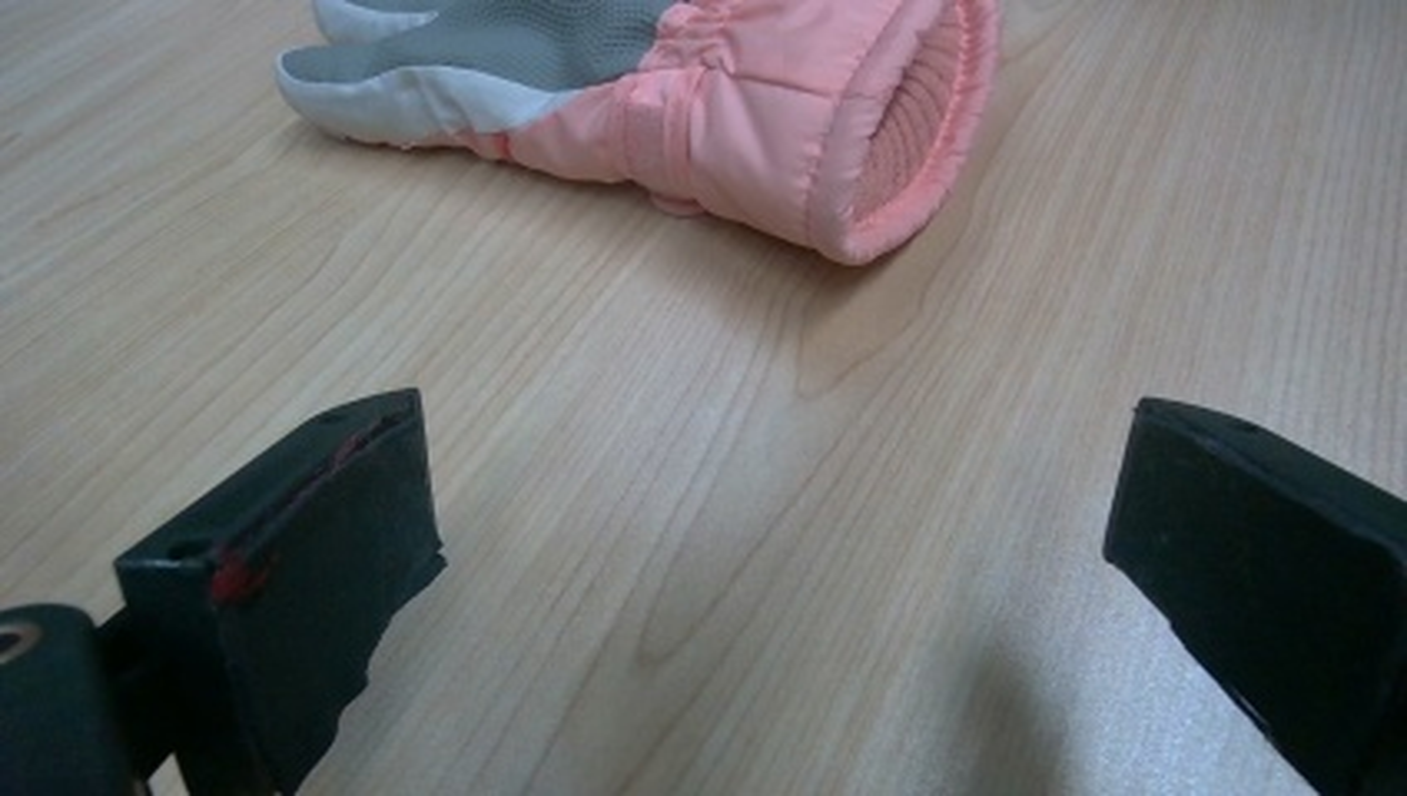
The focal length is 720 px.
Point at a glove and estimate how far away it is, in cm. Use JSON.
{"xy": [784, 111], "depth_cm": 13.8}
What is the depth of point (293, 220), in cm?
19.8
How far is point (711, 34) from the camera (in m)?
0.151
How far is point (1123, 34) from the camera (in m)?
0.206
